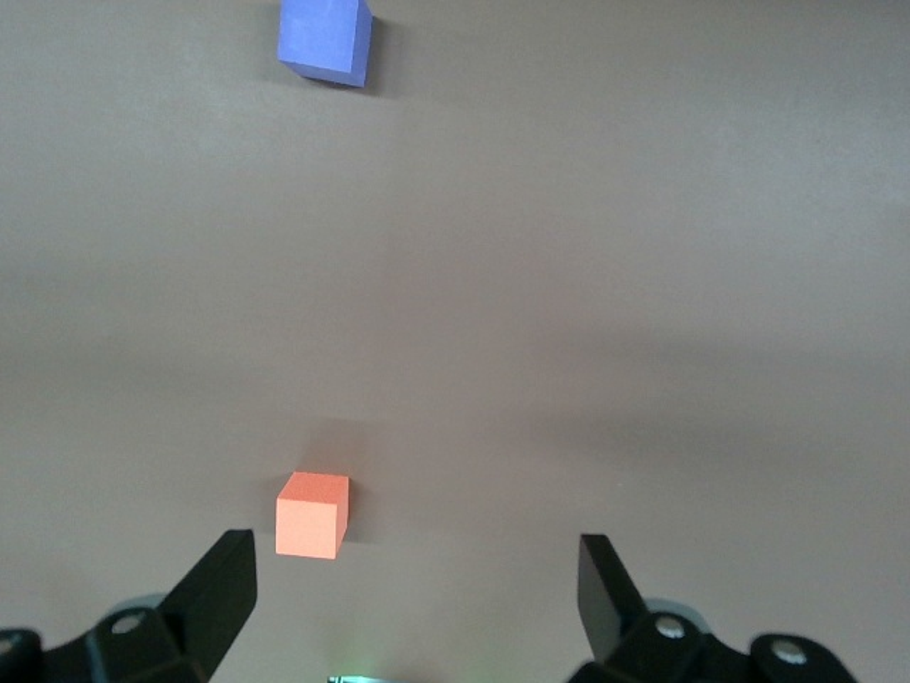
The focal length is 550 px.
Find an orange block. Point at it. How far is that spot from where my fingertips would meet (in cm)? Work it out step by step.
Where the fingertips would meet: at (422, 544), depth ≈ 16.4 cm
Orange block: at (312, 515), depth ≈ 54.6 cm
Forward = object depth − fingertip depth = 54.6 − 16.4 = 38.2 cm
Right of the fingertips ≈ -13.5 cm
Down from the fingertips ≈ 11.1 cm
Distance = √(forward² + right² + down²) = √(38.2² + (-13.5)² + 11.1²) = 42.0 cm
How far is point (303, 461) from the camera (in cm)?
59.2
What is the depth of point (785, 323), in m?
0.55
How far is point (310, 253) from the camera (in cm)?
53.4
